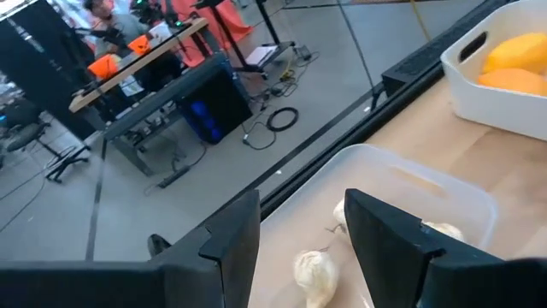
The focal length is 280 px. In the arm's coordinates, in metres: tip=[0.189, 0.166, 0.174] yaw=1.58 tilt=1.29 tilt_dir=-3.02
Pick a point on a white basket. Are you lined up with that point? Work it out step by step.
White basket: pixel (509, 110)
Spot straight below the gripper: below the picture
Gap right in the picture ≈ 0.193 m
Gap up in the picture ≈ 0.177 m
Picture right, in the arm's axes = (cos(yaw), sin(yaw)) = (cos(1.58), sin(1.58)) = (-0.009, 1.000)
Picture up, in the arm's axes = (-sin(yaw), cos(yaw)) = (-1.000, -0.009)
Move = gap right × picture right + gap up × picture up = 0.193 × (-0.009, 1.000) + 0.177 × (-1.000, -0.009) = (-0.179, 0.191) m
Target = tip + move = (0.189, 0.166) + (-0.179, 0.191) = (0.010, 0.357) m
Distance to move = √((-0.179)² + 0.191²) = 0.262 m
Lined up (within 0.02 m)? 0.262 ≥ 0.02, so no
